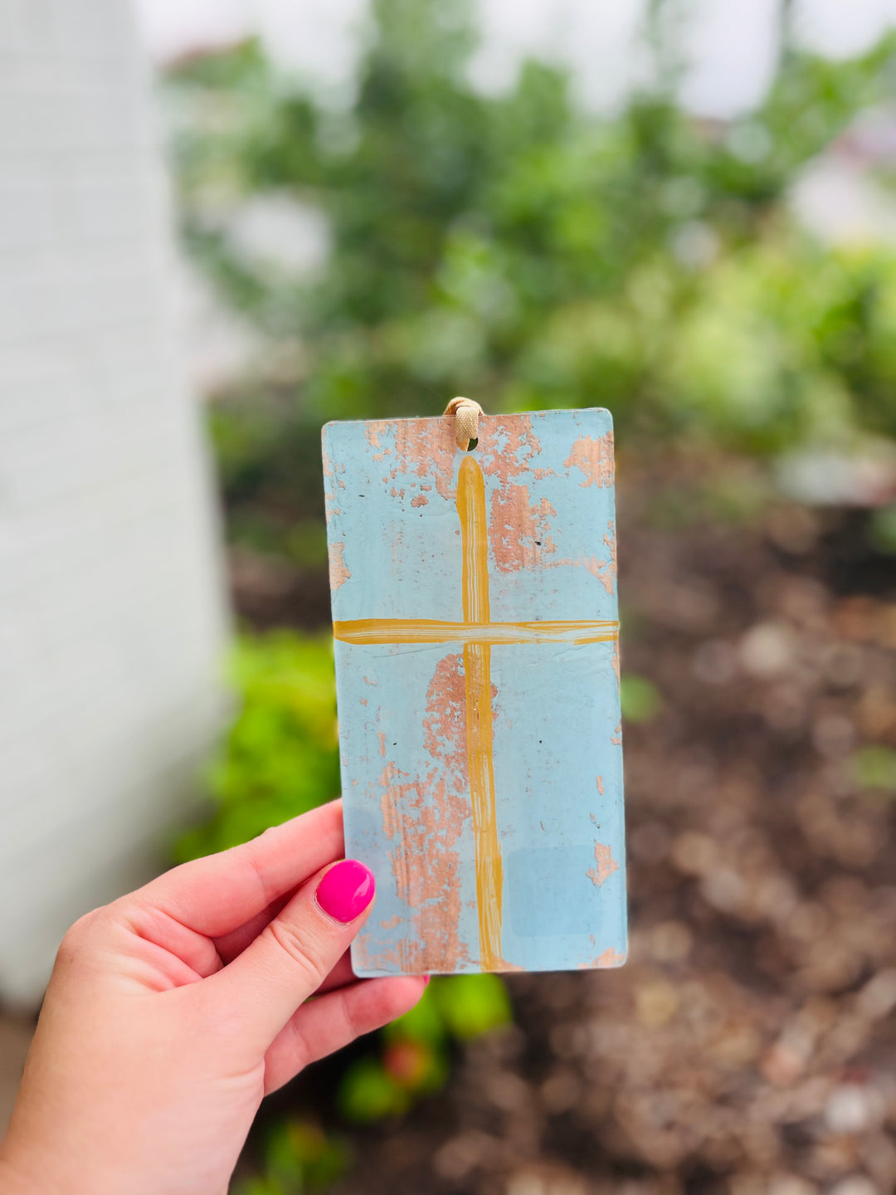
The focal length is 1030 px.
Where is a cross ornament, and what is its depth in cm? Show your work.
Position in the image: (477, 685)
Edge pixels: (469, 456), (491, 968)
Apparent size = sqrt((491 - 469)^2 + (968 - 456)^2) = 512 px
True size ≈ 13.9 cm
Depth = focal length * true size / apparent size = 1030 * 13.9 / 512 = 28.0 cm
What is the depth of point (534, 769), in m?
0.287
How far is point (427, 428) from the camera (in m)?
0.273
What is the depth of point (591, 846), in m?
0.291
